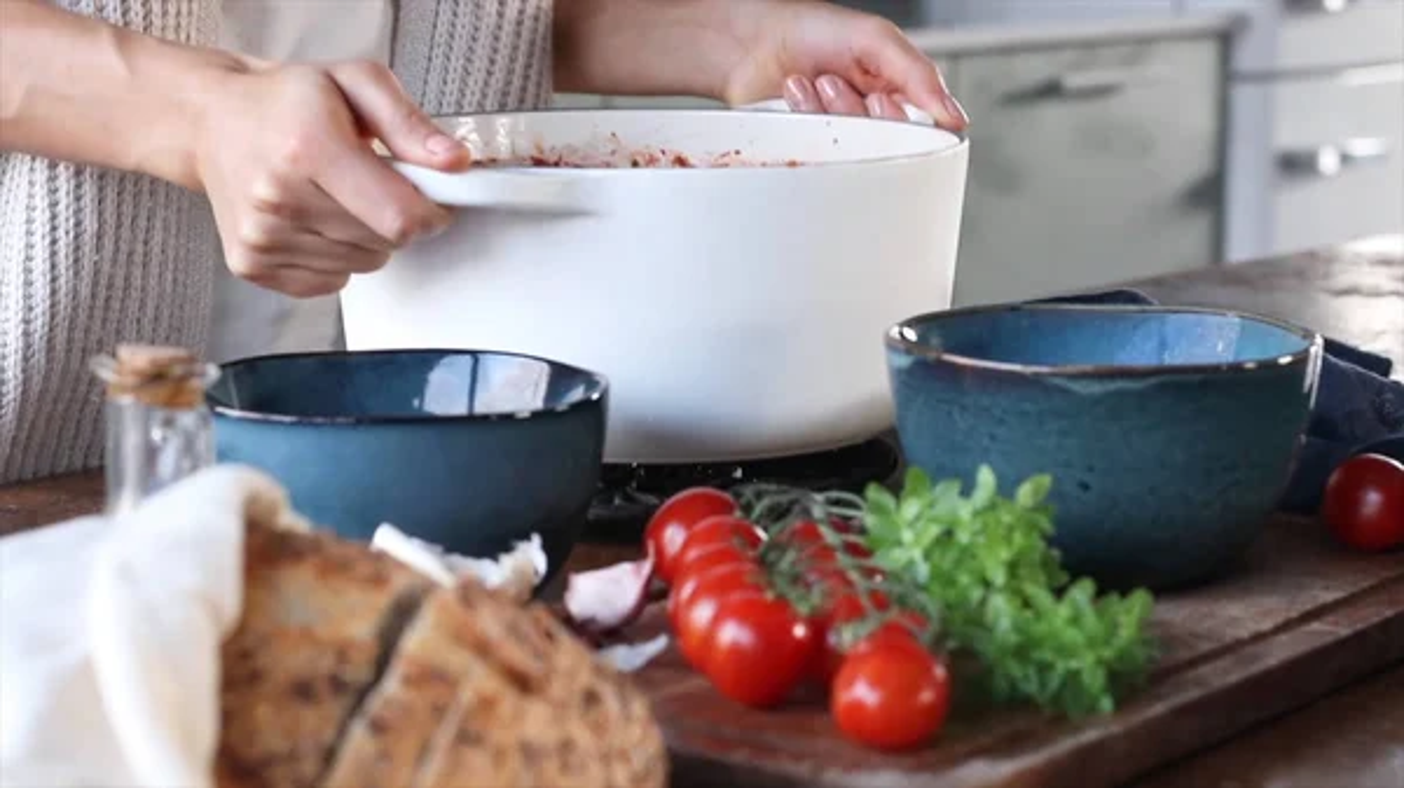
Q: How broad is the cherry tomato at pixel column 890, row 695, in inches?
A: approximately 1.3 in
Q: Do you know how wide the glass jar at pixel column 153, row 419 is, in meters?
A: approximately 0.034 m
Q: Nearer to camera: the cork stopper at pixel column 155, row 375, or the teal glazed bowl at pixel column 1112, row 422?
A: the cork stopper
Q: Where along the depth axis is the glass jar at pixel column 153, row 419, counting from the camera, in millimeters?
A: approximately 1036 mm
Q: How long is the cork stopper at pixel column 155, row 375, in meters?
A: approximately 0.033 m
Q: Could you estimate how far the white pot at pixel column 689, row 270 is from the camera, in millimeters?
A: approximately 1286 mm
